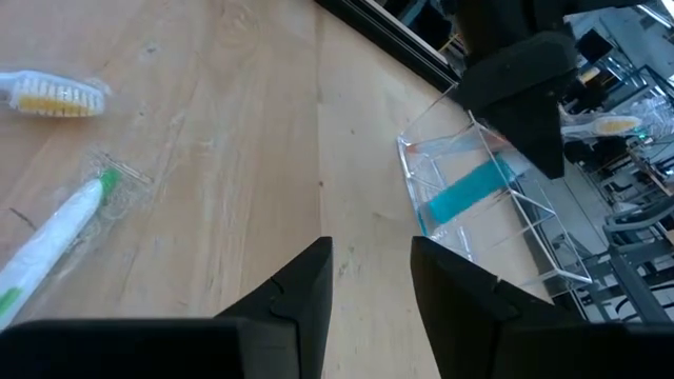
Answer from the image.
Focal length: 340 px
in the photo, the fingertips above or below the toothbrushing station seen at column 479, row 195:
below
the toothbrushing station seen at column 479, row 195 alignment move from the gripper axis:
9.2 centimetres right, then 3.4 centimetres down
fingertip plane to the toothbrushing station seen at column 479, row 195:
13.6 centimetres
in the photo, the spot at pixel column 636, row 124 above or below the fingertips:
above
